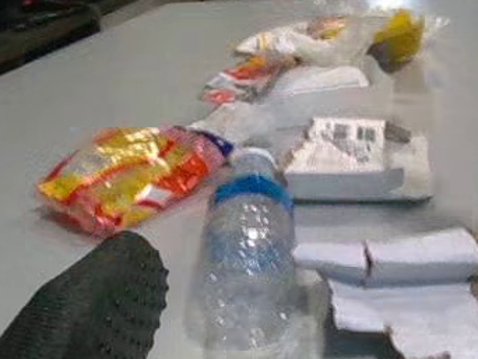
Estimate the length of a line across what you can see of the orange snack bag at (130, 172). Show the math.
Real span ≈ 11.5 cm
Endpoints: (60, 219), (195, 130)
Span in the image = √((195 - 60)² + (219 - 130)²) = 162 px
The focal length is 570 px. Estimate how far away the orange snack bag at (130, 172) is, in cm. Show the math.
Depth = focal length × real span / span in the image = 570 × 11.5 / 162 = 40.5 cm
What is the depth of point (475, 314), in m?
0.26
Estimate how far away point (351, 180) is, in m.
0.35
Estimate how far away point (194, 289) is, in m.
0.30
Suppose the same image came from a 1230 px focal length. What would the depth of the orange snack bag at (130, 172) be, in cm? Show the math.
Depth = focal length × real span / span in the image = 1230 × 11.5 / 162 = 87.3 cm
